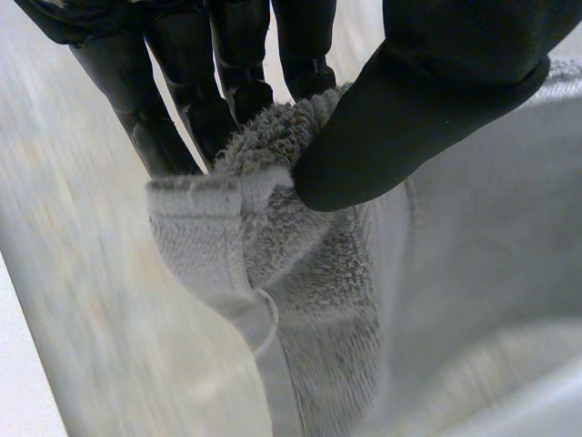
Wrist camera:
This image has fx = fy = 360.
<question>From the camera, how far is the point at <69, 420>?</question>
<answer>Estimated at 47.4 cm.</answer>
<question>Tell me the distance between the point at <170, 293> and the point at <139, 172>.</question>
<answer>My estimate is 18.0 cm.</answer>
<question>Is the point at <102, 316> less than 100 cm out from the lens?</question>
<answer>Yes.</answer>
